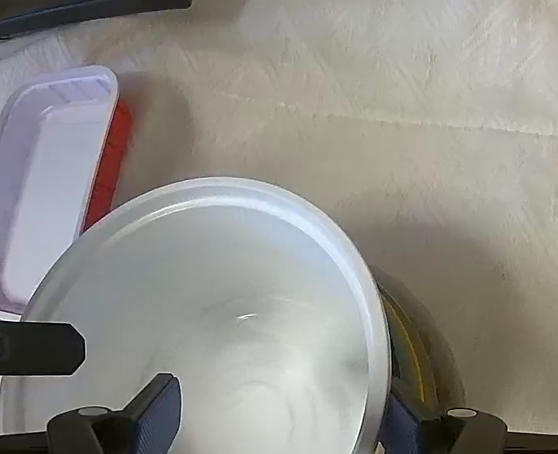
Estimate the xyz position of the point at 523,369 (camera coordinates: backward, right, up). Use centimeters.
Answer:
(-25.0, 12.5, -7.1)

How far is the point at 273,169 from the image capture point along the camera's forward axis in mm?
364

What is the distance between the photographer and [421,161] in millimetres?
331

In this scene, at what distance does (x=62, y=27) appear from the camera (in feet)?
1.35

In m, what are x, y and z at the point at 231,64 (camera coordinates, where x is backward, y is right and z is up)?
(-0.376, -0.033, 0.116)

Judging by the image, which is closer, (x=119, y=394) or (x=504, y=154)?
(x=119, y=394)

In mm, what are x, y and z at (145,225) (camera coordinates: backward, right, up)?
(-186, -46, 1)

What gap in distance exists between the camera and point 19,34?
1.474 feet

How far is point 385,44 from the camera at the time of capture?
35.8 centimetres

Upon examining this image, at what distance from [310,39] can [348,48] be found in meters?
0.03

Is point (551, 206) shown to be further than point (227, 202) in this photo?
Yes

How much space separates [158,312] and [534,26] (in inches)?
11.95

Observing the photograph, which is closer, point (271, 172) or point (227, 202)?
point (227, 202)

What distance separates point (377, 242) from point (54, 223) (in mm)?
220

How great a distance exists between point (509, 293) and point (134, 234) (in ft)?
0.65

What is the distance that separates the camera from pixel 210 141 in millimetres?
382

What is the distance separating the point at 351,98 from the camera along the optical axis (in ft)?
1.19

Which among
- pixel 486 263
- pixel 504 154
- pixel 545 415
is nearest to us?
pixel 545 415

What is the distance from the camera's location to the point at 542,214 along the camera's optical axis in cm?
28.8

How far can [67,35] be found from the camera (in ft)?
1.32

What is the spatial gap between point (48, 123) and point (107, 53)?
0.236ft

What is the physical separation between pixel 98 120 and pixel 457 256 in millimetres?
262

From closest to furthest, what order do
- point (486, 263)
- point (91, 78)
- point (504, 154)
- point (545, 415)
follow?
point (545, 415) → point (486, 263) → point (504, 154) → point (91, 78)
